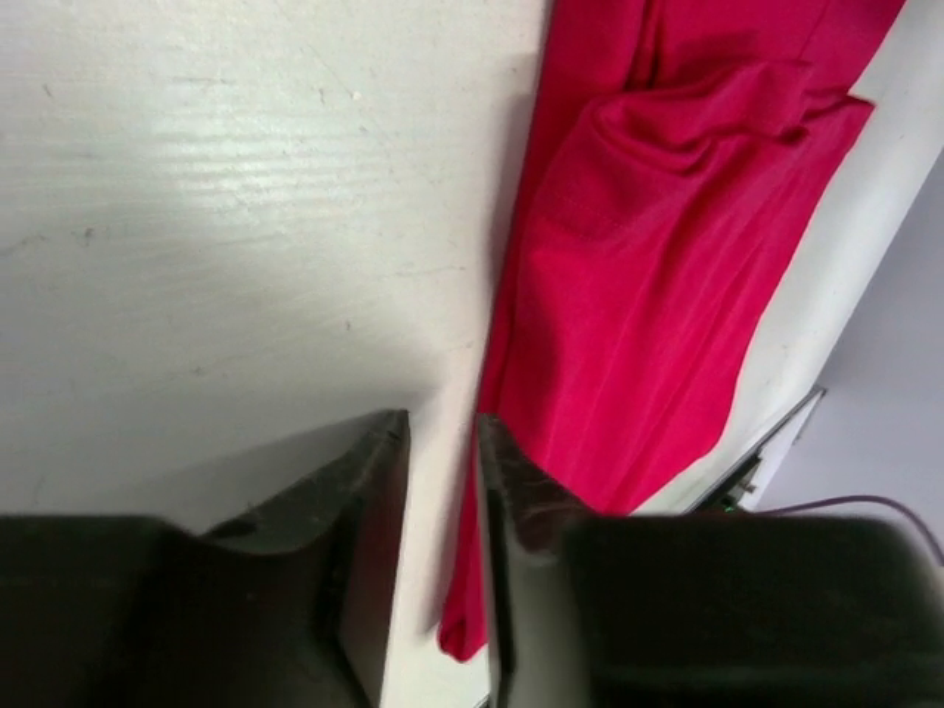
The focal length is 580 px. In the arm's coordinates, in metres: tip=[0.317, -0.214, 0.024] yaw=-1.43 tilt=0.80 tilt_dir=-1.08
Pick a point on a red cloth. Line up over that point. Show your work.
Red cloth: at (696, 124)
Where the gripper would land: (419, 409)
Error right in the picture ≈ 0.077 m
Error up in the picture ≈ 0.063 m
Picture right, in the arm's axes = (cos(yaw), sin(yaw)) = (cos(-1.43), sin(-1.43)) = (0.140, -0.990)
Picture up, in the arm's axes = (-sin(yaw), cos(yaw)) = (0.990, 0.140)
Move = error right × picture right + error up × picture up = 0.077 × (0.140, -0.990) + 0.063 × (0.990, 0.140) = (0.073, -0.067) m
Target = tip + move = (0.317, -0.214) + (0.073, -0.067) = (0.390, -0.281) m
Length of the move = √(0.073² + (-0.067)²) = 0.099 m
Lined up already (within 0.02 m)? 0.099 ≥ 0.02, so no
